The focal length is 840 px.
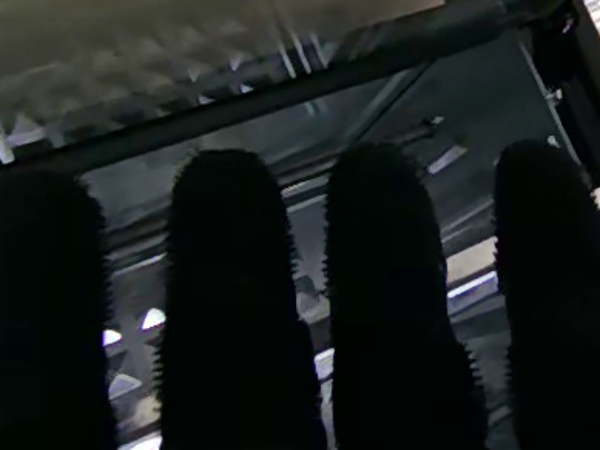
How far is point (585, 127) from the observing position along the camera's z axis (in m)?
0.26

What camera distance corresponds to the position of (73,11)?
0.22 metres

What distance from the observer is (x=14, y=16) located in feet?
0.69

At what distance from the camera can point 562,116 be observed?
260 mm

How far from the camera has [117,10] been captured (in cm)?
22.4
